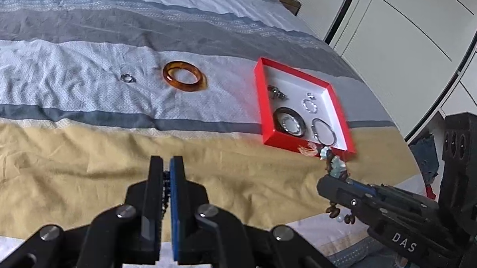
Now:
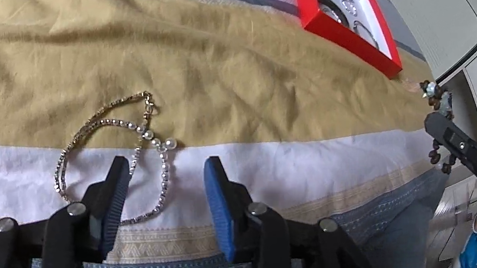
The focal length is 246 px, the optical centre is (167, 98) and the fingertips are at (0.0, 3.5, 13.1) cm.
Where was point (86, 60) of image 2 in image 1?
[113, 192]
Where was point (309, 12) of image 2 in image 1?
[268, 130]
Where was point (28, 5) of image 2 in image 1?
[65, 145]
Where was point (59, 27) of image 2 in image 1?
[93, 168]
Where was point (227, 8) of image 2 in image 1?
[204, 142]
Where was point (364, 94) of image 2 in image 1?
[314, 185]
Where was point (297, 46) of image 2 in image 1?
[254, 164]
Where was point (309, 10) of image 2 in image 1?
[268, 128]
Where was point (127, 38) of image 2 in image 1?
[137, 176]
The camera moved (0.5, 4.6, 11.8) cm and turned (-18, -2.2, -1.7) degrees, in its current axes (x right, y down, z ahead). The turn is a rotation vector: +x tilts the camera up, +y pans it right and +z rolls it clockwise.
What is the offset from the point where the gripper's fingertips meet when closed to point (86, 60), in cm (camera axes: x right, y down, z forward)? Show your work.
Match in image 1: (113, 192)
Lens distortion: too large to triangulate
Estimated depth ≈ 16.7 cm
Right of the camera ≈ -5.8 cm
Down from the camera ≈ -2.7 cm
From the fingertips = (right, down, depth) − fingertips = (-5.8, -2.7, 16.7) − (0.0, 3.5, 13.1) = (-5.8, -6.2, 3.6) cm
If I closed now, would that point be between the fingertips? no
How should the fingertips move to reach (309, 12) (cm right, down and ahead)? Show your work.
Match in image 1: (268, 130)
Lens distortion: too large to triangulate
Estimated depth ≈ 24.8 cm
Right of the camera ≈ 17.2 cm
Down from the camera ≈ -10.4 cm
From the fingertips = (right, down, depth) − fingertips = (17.2, -10.4, 24.8) − (0.0, 3.5, 13.1) = (17.2, -13.9, 11.7) cm
If I closed now, would that point be between the fingertips? no
